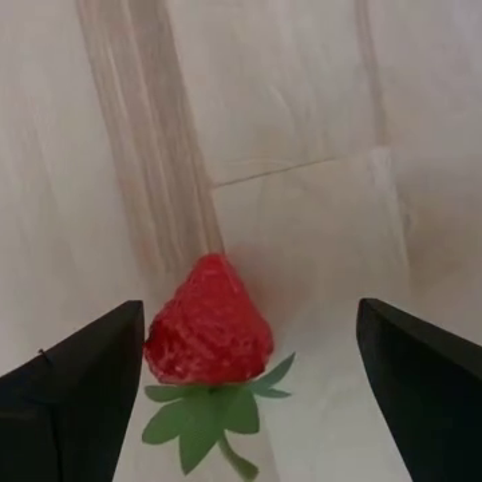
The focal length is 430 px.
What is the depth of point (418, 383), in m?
0.079
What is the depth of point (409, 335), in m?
0.082
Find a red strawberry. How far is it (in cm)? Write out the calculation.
Position in the image: (210, 346)
Endpoints: (149, 365), (252, 302)
Span in pixels = √((252 - 149)² + (365 - 302)²) = 121 px
Actual span ≈ 3.0 cm
Distance from the camera = focal length × actual span / span in pixels = 430 × 3.0 / 121 = 10.7 cm
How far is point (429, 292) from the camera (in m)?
0.111
